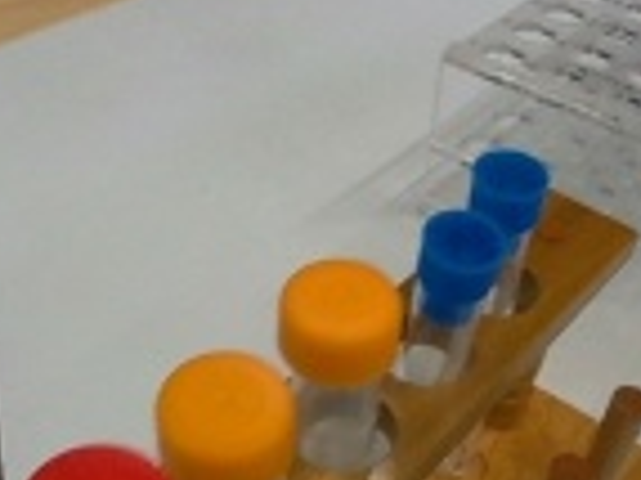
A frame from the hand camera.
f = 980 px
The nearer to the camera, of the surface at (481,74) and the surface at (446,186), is the surface at (481,74).
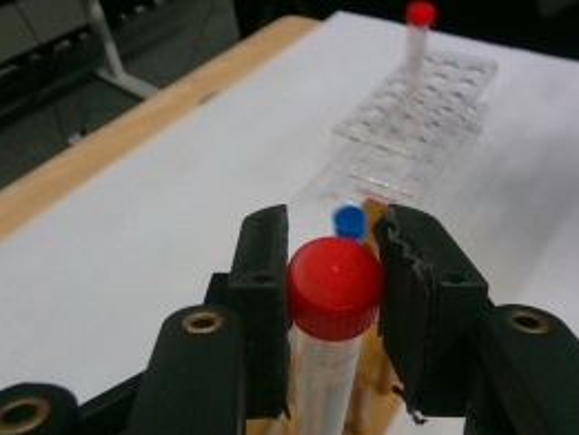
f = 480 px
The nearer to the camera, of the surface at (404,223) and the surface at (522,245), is the surface at (404,223).
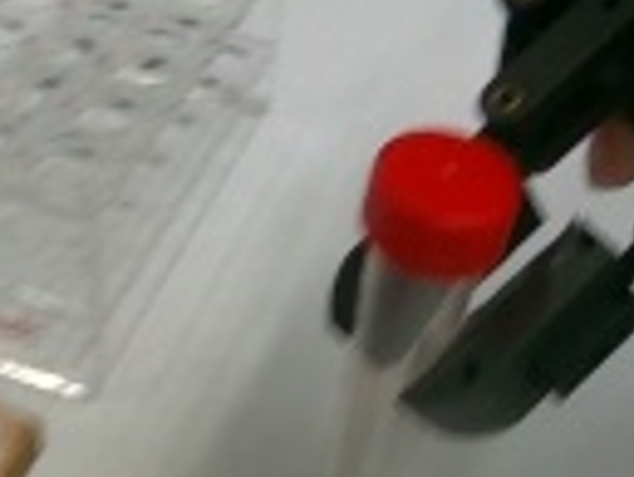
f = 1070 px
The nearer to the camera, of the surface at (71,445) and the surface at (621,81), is the surface at (621,81).
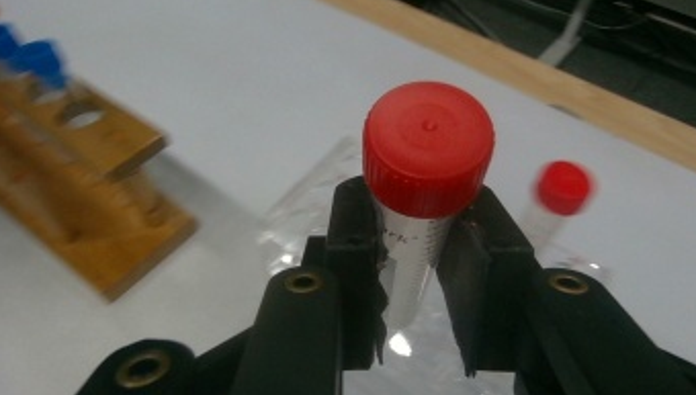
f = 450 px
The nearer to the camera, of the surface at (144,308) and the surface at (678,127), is the surface at (144,308).
